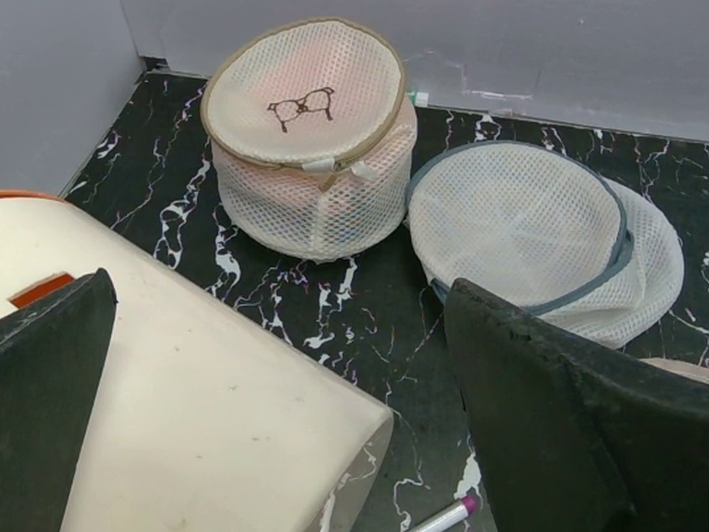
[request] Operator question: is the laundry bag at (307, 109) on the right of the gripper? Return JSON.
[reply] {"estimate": true}
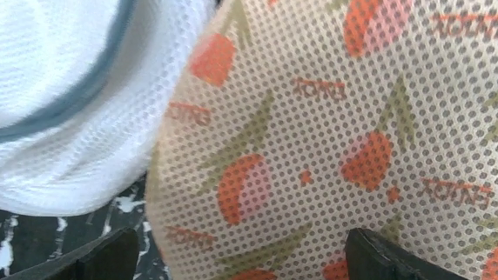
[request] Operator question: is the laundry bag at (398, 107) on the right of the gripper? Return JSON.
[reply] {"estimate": true}
